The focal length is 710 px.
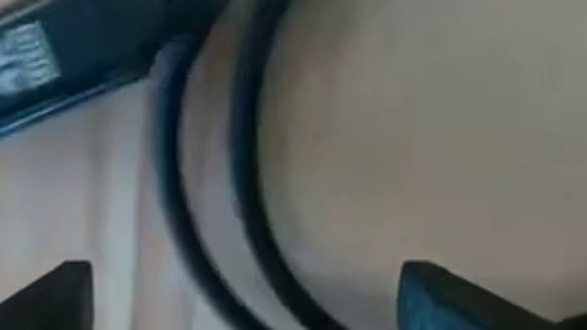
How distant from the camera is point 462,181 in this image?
0.148 m

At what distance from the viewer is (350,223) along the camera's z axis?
14.8 centimetres

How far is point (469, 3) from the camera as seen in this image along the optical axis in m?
0.138

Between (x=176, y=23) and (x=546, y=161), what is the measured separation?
7.9cm

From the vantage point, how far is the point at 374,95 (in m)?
0.141

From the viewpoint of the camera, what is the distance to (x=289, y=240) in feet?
0.482

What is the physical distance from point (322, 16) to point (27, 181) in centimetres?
6.6

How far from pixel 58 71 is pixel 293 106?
0.153ft

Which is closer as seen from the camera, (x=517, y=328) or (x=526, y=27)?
(x=517, y=328)

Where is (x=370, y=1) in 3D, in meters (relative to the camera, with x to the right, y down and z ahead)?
(0.014, -0.030, 0.136)

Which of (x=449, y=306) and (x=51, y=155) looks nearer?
(x=449, y=306)

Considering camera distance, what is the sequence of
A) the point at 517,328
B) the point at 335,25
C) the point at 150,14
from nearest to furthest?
the point at 517,328, the point at 150,14, the point at 335,25

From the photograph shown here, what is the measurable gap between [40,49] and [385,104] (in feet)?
0.216

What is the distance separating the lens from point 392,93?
0.141 m

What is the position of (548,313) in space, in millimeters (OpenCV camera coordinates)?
(52, 31, 158)

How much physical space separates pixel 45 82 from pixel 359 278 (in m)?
0.076

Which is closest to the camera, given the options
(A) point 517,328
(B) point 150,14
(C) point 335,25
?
(A) point 517,328

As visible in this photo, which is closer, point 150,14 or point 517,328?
point 517,328

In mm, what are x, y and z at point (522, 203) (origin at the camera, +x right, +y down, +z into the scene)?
(45, 8, 151)

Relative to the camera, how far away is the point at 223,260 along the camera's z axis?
0.146 m

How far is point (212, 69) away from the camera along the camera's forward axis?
5.30 inches

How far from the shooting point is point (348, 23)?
13.6 cm
